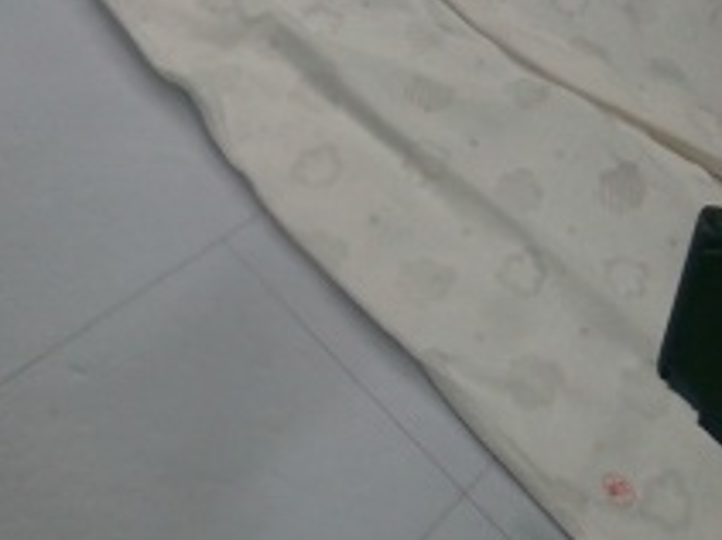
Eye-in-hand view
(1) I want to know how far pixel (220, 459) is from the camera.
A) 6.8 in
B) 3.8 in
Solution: A
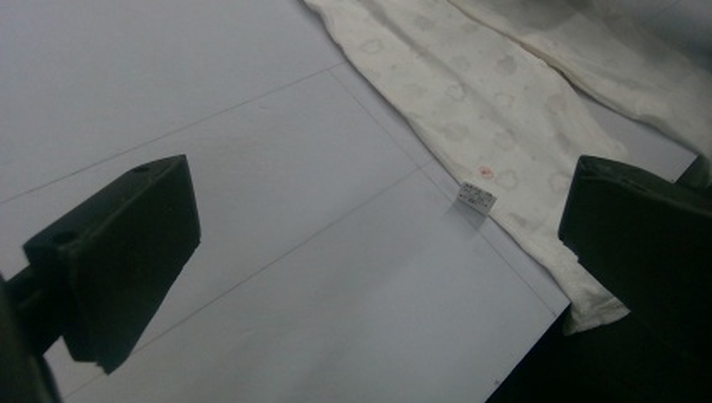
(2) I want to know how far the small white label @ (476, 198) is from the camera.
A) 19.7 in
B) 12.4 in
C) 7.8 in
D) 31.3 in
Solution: C
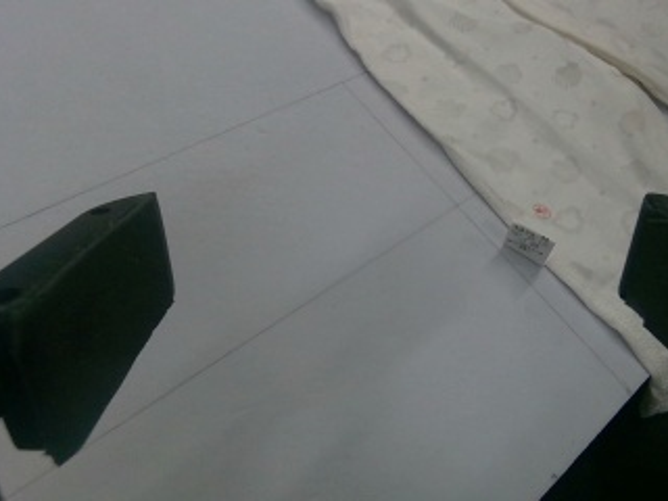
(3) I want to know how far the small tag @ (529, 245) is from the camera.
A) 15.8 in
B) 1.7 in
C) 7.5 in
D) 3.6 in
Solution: C
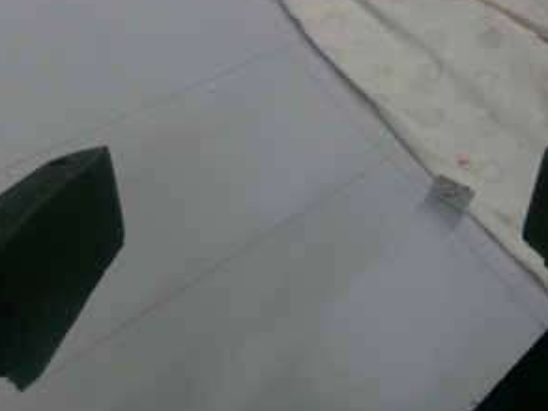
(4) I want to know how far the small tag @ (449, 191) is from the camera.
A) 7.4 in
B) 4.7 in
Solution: A
